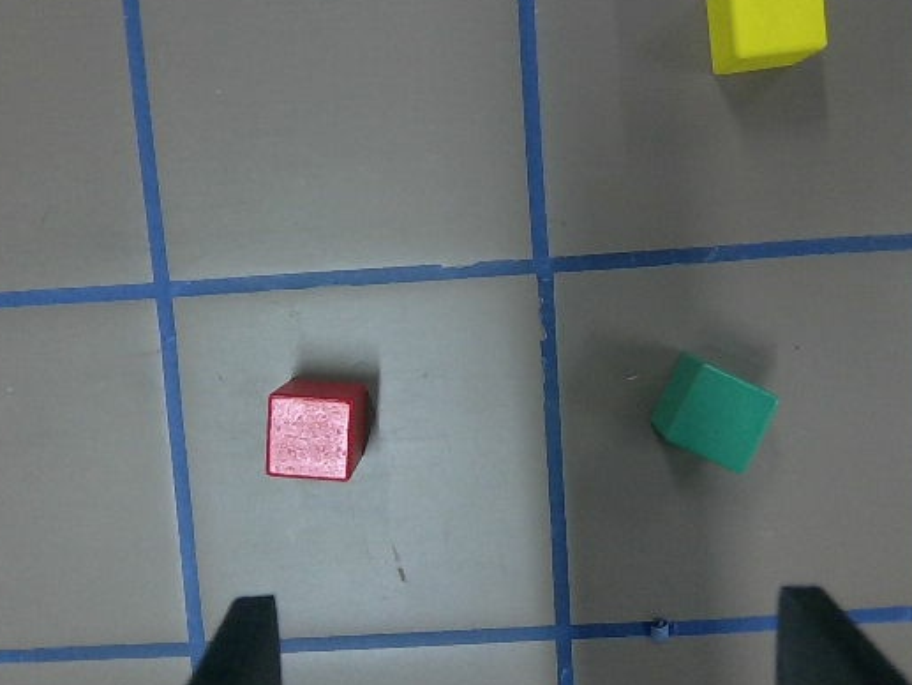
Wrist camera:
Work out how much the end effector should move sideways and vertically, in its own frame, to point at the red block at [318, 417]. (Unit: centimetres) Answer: The in-plane displacement from the gripper axis to the red block at [318, 417] amounts to 9.6cm to the left and 3.7cm down.
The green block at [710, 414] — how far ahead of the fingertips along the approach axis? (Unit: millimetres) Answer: Roughly 308mm.
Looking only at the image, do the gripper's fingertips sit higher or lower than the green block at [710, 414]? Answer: The gripper's fingertips are lower in the image.
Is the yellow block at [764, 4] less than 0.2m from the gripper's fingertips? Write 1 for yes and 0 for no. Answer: 0
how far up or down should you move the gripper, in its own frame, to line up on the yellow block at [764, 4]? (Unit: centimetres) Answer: It's 19.3cm up in the gripper's frame.
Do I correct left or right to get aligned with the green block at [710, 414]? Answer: right
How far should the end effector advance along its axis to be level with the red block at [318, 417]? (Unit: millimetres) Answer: 312mm forward.
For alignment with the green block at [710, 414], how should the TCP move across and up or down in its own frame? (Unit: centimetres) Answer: Move the gripper 13.0cm to the right and 3.4cm down.
